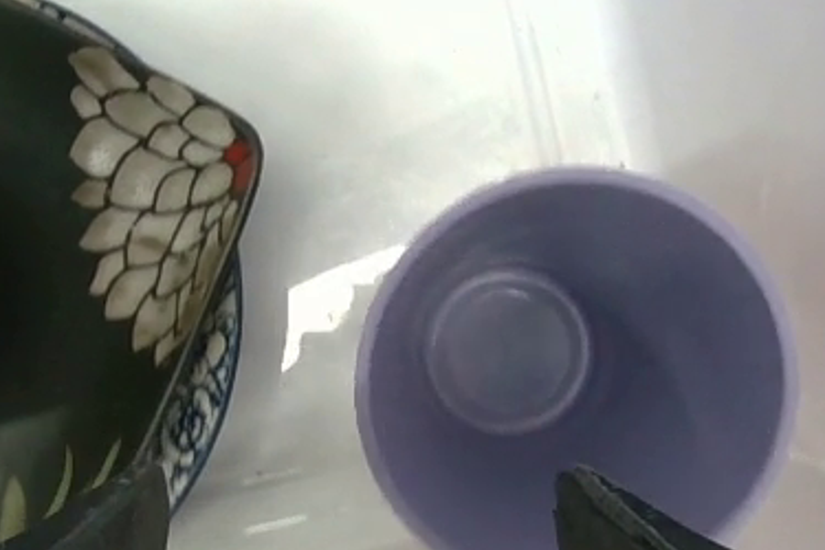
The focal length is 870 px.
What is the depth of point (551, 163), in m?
0.324
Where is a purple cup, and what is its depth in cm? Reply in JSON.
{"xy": [575, 317], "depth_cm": 29.6}
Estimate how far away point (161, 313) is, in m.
0.269
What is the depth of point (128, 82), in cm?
26.0
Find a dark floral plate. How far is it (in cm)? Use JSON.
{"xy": [111, 177], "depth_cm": 27.5}
